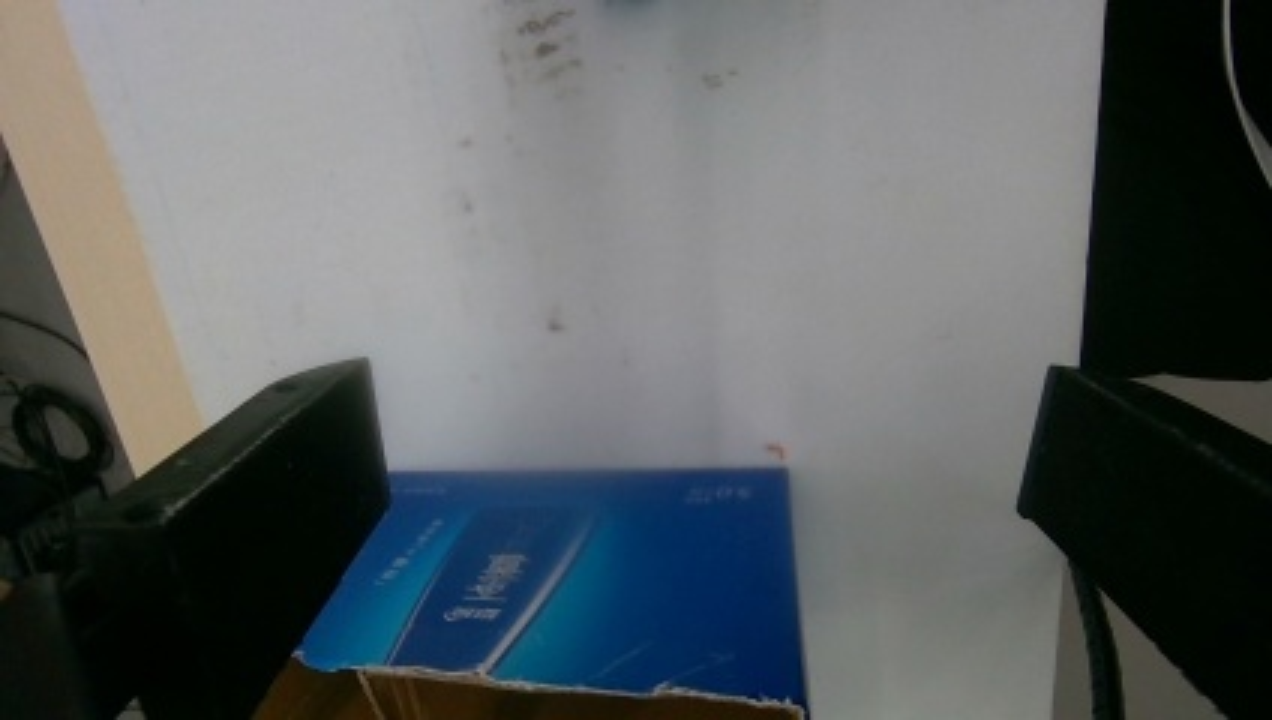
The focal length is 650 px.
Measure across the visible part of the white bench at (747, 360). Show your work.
Physical span: about 50.0 cm
Opposite edges: (184, 360), (1075, 360)
Span in the image = 1075 - 184 = 891 px
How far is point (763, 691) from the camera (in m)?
0.20
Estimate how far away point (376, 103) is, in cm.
33.1
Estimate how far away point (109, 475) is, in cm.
137.5
